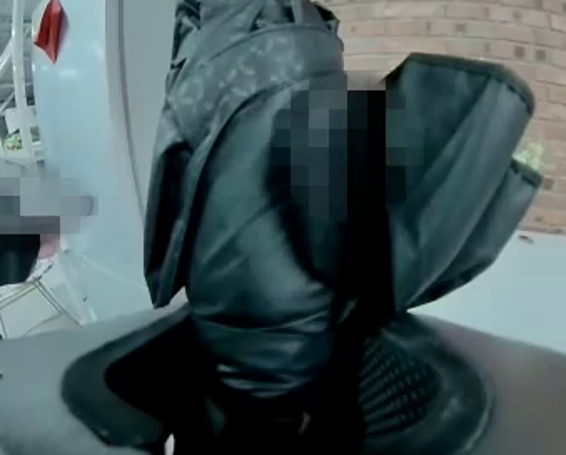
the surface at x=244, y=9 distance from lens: 7.1 centimetres
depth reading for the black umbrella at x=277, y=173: 7.5 centimetres
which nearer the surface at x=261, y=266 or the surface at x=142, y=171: the surface at x=261, y=266
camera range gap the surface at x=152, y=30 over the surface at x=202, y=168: 37.2 centimetres
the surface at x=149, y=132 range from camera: 54.0 centimetres
